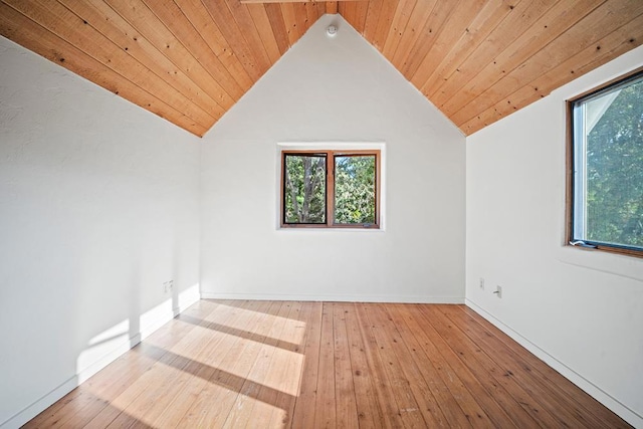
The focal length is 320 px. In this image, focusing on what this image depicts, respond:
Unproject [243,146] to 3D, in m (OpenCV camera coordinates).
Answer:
(-0.90, -0.79, 3.68)

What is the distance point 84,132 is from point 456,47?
2708 millimetres

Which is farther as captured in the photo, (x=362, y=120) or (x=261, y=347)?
(x=362, y=120)

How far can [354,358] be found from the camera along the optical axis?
2.34 metres

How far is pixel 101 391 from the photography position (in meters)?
1.90

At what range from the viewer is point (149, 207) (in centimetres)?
269

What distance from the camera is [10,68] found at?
1.54 metres

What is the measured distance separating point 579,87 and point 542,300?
1463mm

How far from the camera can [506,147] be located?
9.17ft

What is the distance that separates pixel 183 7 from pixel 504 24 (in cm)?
205

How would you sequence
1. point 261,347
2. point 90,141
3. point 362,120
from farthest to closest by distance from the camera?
point 362,120 > point 261,347 > point 90,141

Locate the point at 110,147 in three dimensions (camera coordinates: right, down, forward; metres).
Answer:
(-1.48, -0.47, 2.23)

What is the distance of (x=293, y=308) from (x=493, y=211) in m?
2.22

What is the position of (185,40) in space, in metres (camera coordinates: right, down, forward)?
(-0.97, -1.24, 2.29)

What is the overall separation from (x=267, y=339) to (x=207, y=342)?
484 mm

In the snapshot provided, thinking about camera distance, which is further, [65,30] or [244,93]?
[244,93]

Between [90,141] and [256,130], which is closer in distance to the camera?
[90,141]

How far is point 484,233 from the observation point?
3.21 metres

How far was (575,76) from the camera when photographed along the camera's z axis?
79.0 inches

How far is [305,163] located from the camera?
3902 mm

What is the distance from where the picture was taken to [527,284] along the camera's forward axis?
2504 mm

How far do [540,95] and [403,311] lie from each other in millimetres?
2261

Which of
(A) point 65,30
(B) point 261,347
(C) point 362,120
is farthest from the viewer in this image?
(C) point 362,120
